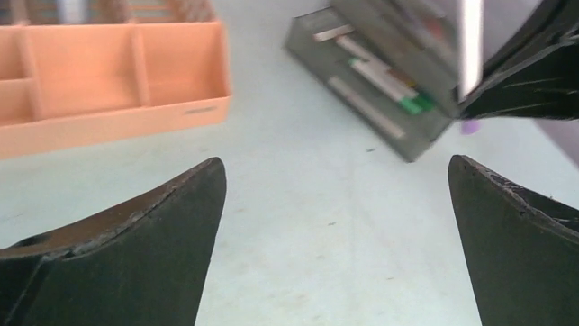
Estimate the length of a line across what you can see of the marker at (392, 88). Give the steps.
Real span ≈ 12.4 cm
Edge pixels: (354, 58), (420, 111)
Span in the image = √((420 − 354)² + (111 − 58)²) = 85 px
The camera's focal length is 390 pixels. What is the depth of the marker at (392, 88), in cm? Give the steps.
Distance from the camera = focal length × real span / span in the image = 390 × 12.4 / 85 = 56.9 cm
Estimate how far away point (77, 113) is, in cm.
34.7
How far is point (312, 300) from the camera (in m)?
0.35
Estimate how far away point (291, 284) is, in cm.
34.9
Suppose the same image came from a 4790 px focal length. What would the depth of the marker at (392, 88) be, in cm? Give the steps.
Distance from the camera = focal length × real span / span in the image = 4790 × 12.4 / 85 = 698.8 cm
